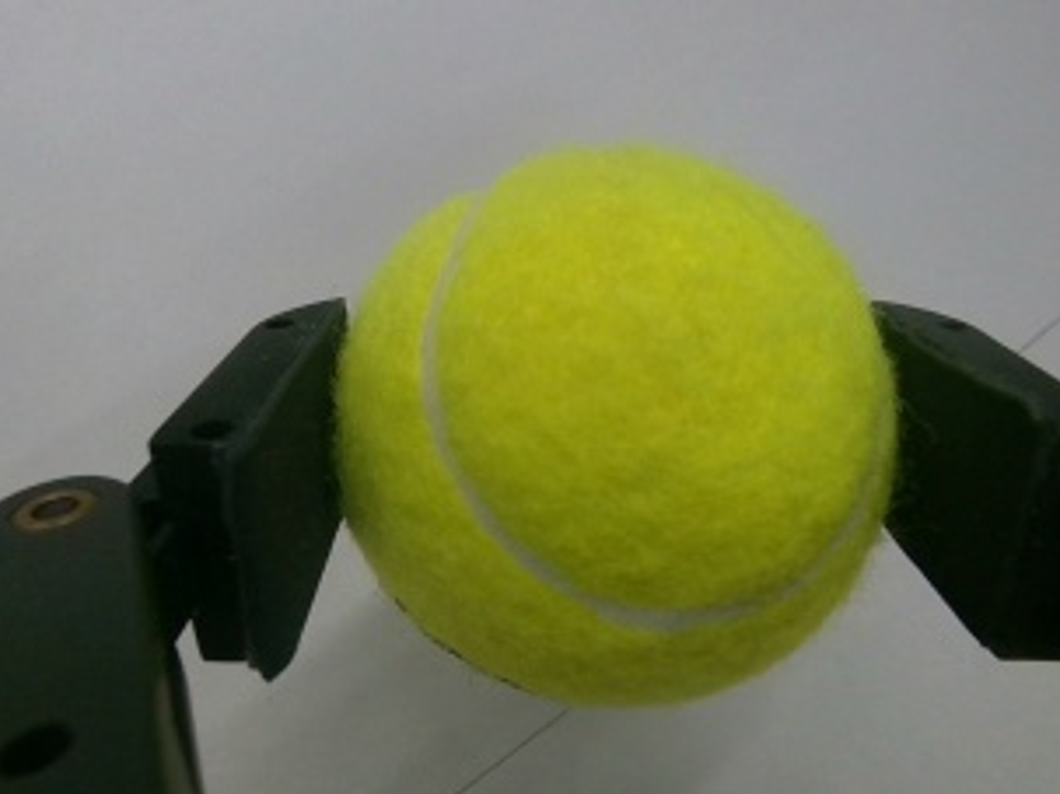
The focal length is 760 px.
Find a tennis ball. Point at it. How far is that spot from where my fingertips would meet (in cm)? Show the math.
Where the fingertips would meet: at (589, 387), depth: about 10.8 cm
Tennis ball: at (613, 397), depth: about 7.5 cm
Forward = object depth - fingertip depth = 7.5 - 10.8 = -3.3 cm
Right of the fingertips: about 0.1 cm
Down from the fingertips: about 0.2 cm
Distance = sqrt(forward^2 + right^2 + down^2) = sqrt((-3.3)^2 + 0.1^2 + 0.2^2) = 3.3 cm
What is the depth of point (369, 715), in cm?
14.3
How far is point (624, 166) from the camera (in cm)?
8.6
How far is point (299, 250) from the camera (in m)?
0.180
